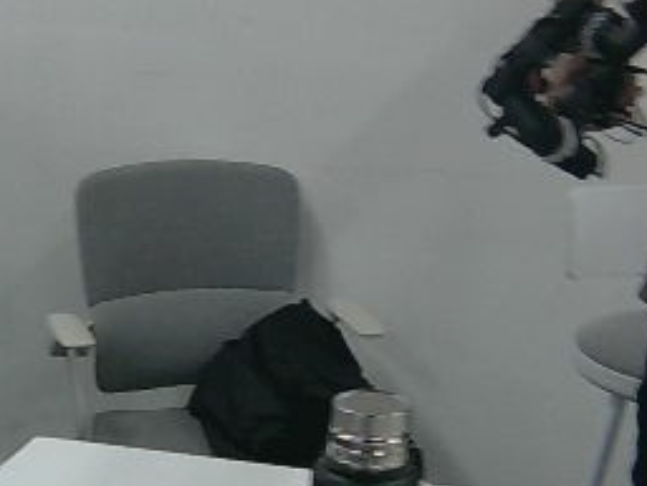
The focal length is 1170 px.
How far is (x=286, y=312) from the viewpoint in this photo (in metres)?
2.252

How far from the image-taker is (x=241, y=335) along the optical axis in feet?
7.343

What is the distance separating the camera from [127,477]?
3.592 ft

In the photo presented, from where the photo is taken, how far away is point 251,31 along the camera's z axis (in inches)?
88.74

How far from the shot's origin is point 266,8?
88.08 inches

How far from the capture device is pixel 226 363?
7.225 feet

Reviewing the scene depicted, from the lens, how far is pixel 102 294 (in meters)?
2.248

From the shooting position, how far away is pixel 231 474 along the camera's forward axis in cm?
111.4
